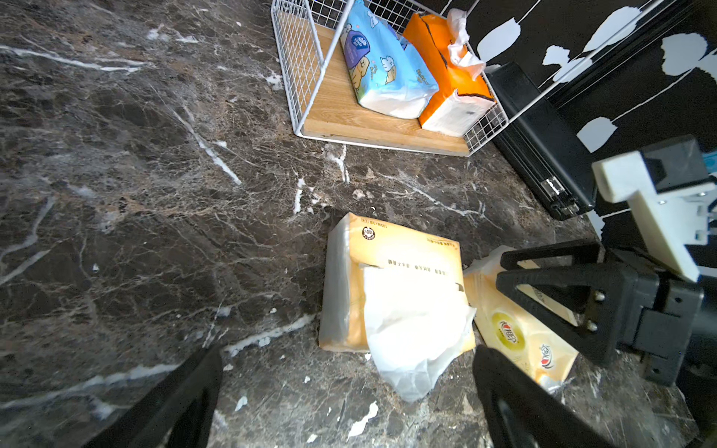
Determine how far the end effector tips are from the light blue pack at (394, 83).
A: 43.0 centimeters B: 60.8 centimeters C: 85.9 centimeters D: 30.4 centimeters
D
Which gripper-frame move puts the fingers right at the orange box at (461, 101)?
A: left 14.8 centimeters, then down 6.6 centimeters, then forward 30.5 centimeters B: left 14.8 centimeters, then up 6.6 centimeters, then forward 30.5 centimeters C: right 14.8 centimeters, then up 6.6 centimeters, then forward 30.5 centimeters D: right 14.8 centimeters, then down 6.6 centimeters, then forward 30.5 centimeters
C
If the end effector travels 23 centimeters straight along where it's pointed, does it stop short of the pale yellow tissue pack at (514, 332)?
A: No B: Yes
A
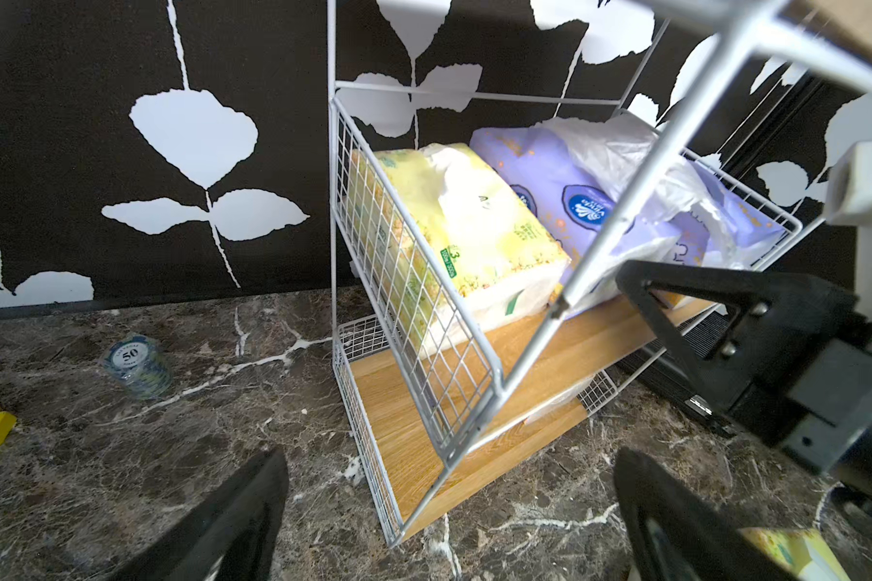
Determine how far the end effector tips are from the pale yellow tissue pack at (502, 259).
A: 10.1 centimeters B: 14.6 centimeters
A
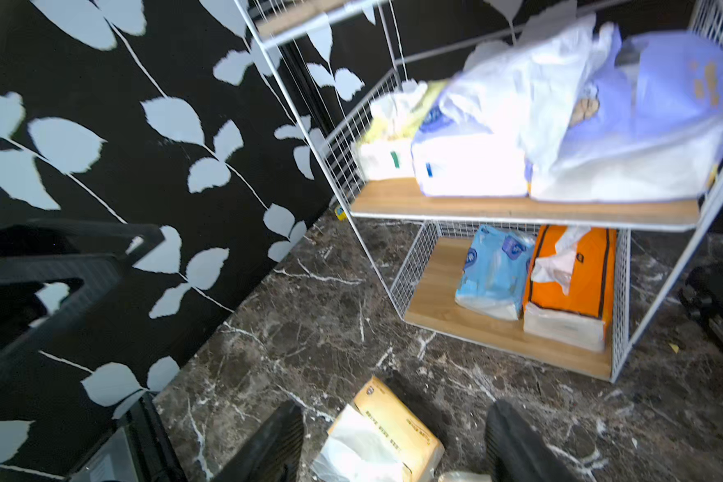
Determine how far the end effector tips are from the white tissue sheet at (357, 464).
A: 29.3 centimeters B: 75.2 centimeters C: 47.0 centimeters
A
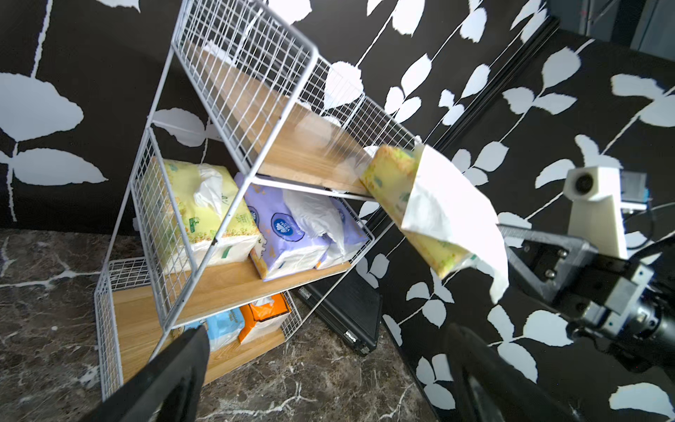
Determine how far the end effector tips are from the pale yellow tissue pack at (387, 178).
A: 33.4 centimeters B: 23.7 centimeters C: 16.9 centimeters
C
